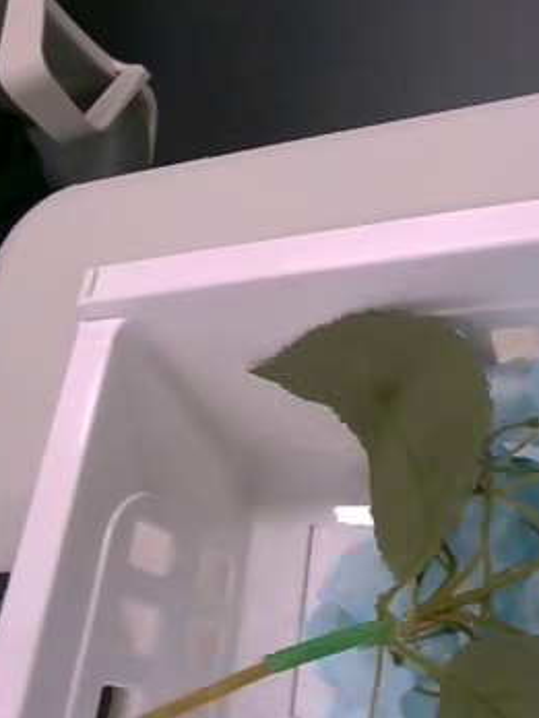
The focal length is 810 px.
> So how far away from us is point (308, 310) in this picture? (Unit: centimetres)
25.7
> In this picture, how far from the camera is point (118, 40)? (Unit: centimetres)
183.1
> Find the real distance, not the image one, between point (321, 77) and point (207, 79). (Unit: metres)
0.263
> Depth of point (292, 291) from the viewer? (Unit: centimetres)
25.1
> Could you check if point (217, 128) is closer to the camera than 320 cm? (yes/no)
Yes.
